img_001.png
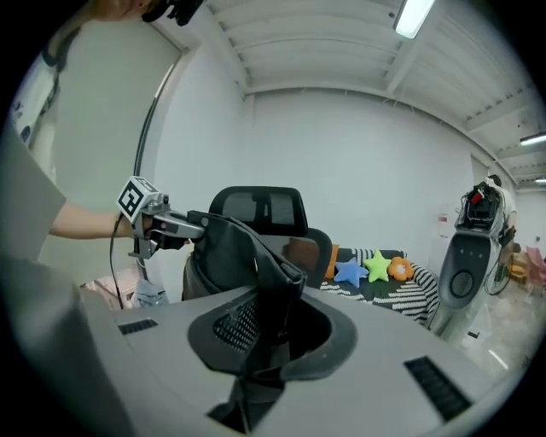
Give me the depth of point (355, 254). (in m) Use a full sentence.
The distance from the camera to point (355, 254) is 1.35 m.
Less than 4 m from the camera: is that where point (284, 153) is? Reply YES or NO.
YES.
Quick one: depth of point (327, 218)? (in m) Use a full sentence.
Point (327, 218) is at a depth of 1.47 m.
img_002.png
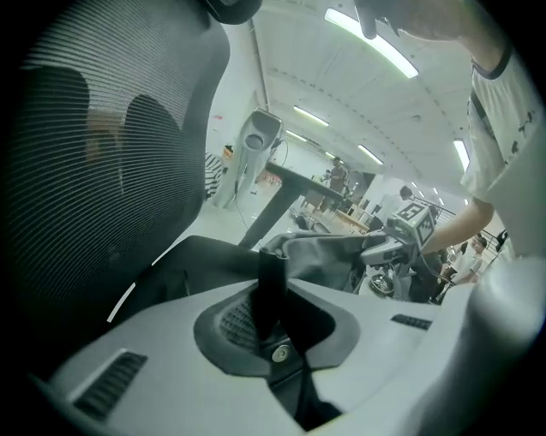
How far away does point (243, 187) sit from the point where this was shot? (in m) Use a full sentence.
In camera coordinates, point (243, 187) has a depth of 1.51 m.
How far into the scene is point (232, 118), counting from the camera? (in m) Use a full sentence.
The distance from the camera to point (232, 118) is 2.52 m.
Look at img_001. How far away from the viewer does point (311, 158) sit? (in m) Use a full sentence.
Point (311, 158) appears at a camera distance of 1.44 m.
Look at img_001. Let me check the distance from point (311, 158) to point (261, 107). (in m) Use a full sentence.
From point (311, 158) to point (261, 107) it is 1.07 m.
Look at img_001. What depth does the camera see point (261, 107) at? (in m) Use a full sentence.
Measured from the camera, point (261, 107) is 1.48 m away.
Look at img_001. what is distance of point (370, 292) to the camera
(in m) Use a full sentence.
Seen from the camera, point (370, 292) lies at a depth of 0.93 m.
